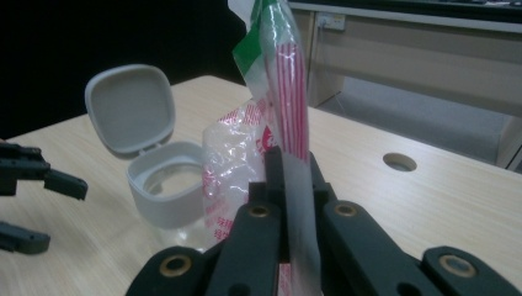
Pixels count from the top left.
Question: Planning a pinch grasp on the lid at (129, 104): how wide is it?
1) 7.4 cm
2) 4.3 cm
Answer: 1

